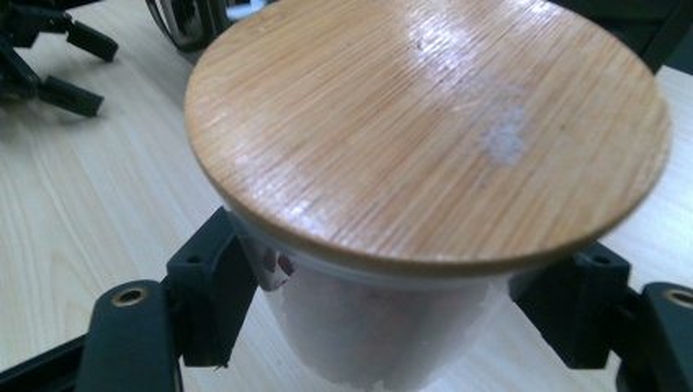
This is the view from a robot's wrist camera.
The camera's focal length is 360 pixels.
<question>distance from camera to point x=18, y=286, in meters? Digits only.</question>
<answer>0.210</answer>
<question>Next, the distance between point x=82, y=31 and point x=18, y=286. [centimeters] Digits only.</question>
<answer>27.0</answer>
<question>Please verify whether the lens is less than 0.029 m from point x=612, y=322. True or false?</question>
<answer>false</answer>
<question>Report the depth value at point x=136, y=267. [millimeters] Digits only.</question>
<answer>218</answer>
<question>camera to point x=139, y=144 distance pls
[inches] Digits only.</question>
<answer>11.5</answer>
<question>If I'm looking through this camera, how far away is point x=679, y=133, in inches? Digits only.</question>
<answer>11.3</answer>
